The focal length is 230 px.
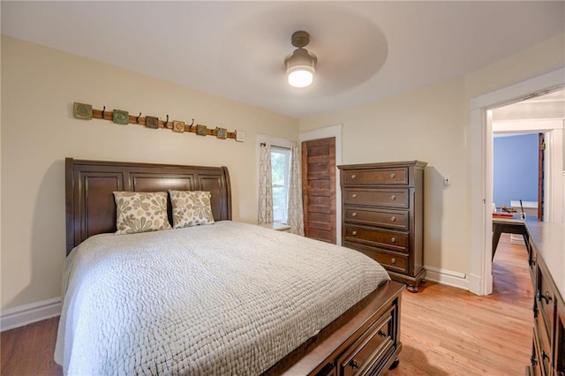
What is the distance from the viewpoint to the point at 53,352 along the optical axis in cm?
162

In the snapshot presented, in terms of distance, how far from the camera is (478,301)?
228 cm

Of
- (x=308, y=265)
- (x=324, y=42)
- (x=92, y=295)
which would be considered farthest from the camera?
(x=324, y=42)

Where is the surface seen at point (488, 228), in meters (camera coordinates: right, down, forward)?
(2.16, 0.42, 2.40)

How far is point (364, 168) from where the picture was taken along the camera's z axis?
9.26ft

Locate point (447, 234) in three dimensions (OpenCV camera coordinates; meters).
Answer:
(1.93, 0.54, 2.68)

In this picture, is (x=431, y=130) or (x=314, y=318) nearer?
(x=314, y=318)

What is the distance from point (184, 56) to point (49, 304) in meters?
2.54

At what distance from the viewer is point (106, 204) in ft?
7.03

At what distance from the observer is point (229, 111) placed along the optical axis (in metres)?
3.24

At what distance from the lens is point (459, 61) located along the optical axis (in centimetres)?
223

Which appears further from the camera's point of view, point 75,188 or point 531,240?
point 75,188

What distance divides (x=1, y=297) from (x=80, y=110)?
1.67 m

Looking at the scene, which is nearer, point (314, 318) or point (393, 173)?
point (314, 318)

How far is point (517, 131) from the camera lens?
337 centimetres

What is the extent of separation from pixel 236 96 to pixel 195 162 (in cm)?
107

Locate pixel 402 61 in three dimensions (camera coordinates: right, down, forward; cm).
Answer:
(117, -124, 224)

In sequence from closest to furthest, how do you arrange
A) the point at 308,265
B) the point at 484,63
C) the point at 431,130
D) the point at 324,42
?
the point at 308,265
the point at 324,42
the point at 484,63
the point at 431,130

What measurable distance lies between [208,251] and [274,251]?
414mm

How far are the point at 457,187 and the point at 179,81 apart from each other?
11.3 feet

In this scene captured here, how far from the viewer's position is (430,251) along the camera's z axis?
2.79 meters

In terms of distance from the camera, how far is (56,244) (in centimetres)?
206

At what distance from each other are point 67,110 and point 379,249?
3.50 m
